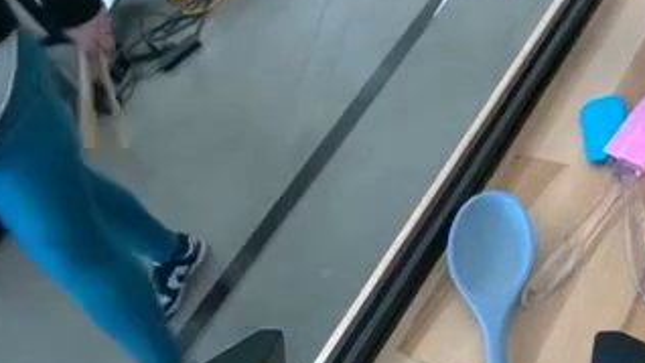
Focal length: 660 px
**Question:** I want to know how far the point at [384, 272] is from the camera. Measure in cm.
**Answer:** About 44.3 centimetres from the camera.

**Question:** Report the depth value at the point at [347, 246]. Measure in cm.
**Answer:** Looks like 169.0 centimetres.

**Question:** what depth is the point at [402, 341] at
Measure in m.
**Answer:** I'd say 0.416 metres.

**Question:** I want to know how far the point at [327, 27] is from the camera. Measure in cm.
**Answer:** 243.2 centimetres or so.

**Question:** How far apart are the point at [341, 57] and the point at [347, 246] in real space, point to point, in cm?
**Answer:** Around 81.8 centimetres.

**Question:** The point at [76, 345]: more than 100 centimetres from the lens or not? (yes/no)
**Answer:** yes

